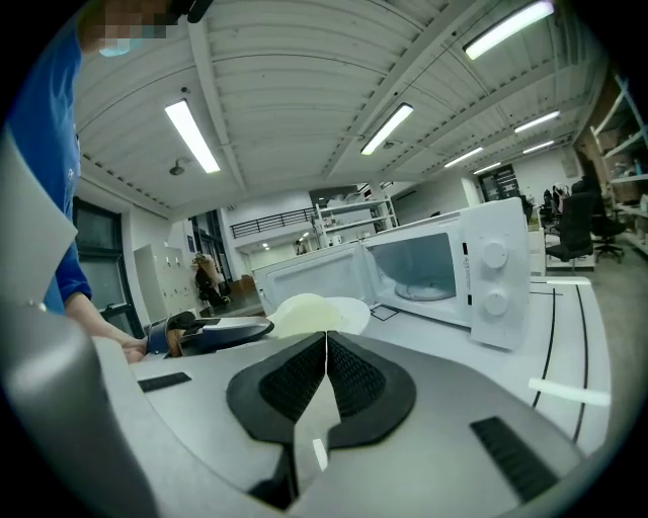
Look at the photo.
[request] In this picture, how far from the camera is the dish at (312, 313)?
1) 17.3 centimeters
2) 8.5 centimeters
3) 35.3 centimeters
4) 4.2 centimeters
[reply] 1) 17.3 centimeters
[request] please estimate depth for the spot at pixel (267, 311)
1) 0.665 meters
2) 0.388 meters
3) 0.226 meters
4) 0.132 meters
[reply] 2) 0.388 meters
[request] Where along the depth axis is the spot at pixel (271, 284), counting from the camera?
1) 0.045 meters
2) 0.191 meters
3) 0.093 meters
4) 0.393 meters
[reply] 4) 0.393 meters
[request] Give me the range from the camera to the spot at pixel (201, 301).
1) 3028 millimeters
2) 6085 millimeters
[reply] 1) 3028 millimeters
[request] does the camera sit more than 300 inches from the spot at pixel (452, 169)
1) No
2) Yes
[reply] 1) No
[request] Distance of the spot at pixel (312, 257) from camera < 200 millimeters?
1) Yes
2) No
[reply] 2) No
